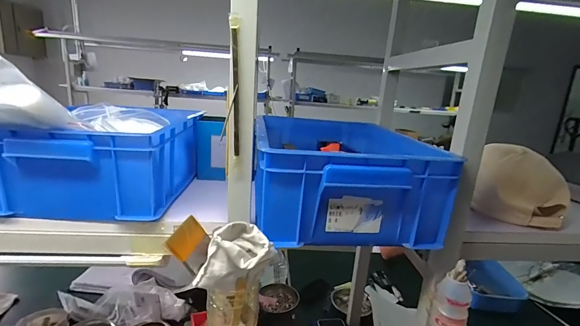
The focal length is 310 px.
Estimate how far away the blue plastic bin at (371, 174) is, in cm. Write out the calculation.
Endpoints: (254, 179), (458, 184)
Real size ≈ 35.2 cm
Size in the image = sqrt((458 - 254)^2 + (184 - 179)^2) = 204 px
Depth = focal length * real size / size in the image = 310 * 35.2 / 204 = 53.5 cm
